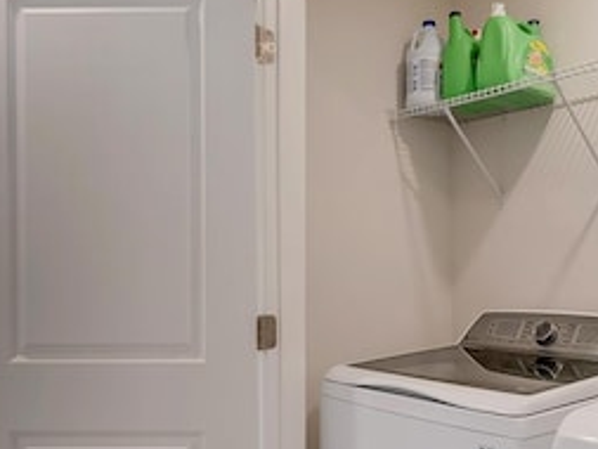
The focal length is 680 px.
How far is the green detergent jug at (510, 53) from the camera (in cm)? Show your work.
Opposite edges: (498, 2), (498, 113)
True size ≈ 32.0 cm
Apparent size = 113 - 2 = 111 px
Depth = focal length * true size / apparent size = 680 * 32.0 / 111 = 196.0 cm
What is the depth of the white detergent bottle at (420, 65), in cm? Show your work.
Opposite edges: (424, 20), (421, 111)
True size ≈ 28.0 cm
Apparent size = sqrt((424 - 421)^2 + (111 - 20)^2) = 91 px
Depth = focal length * true size / apparent size = 680 * 28.0 / 91 = 209.2 cm
